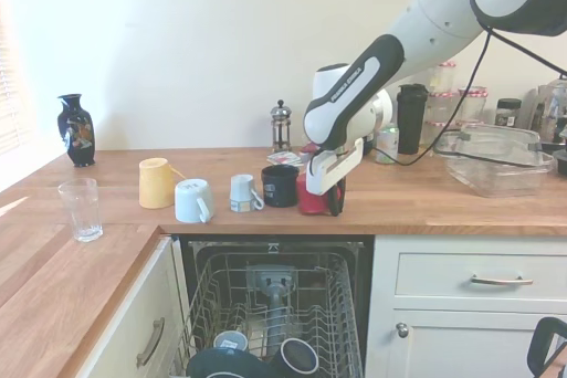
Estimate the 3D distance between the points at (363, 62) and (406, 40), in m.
0.07
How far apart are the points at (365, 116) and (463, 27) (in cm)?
23.7
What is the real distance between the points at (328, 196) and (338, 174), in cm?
6.6
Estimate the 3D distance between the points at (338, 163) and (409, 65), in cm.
34.6
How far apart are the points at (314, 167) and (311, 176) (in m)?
0.02
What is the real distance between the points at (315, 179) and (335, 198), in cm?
11.6
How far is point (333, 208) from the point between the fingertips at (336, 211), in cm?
2.2
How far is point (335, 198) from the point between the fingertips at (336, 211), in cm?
5.4
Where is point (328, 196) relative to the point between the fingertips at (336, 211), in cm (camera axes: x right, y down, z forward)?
-2.6, -3.7, -3.2
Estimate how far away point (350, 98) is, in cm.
73.1
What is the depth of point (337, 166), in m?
0.98
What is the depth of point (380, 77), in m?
0.68
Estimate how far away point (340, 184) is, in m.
1.02
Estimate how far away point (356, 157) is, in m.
1.04
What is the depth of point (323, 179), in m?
0.94
